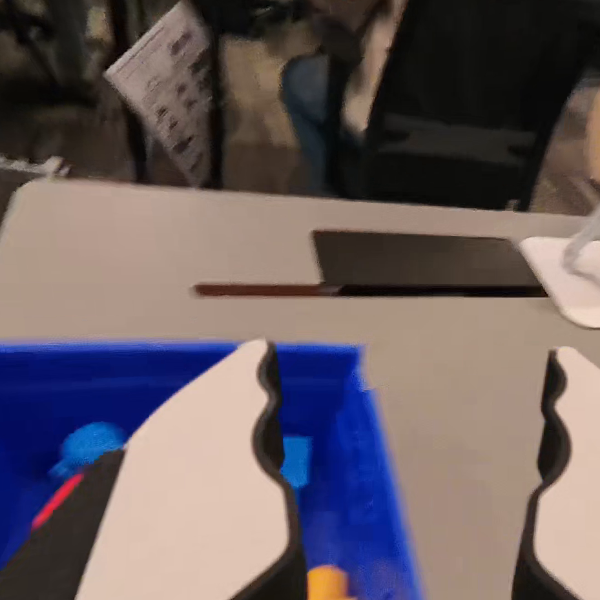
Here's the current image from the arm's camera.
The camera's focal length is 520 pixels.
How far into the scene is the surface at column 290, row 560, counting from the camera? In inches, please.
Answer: 2.7 in.
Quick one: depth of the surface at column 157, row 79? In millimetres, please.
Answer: 1587 mm.
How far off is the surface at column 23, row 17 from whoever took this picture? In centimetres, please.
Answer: 249.3 cm.
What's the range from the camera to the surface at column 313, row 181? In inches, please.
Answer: 67.3 in.
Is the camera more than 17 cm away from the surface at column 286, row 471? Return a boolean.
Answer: True
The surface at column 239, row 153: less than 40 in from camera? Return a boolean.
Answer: False
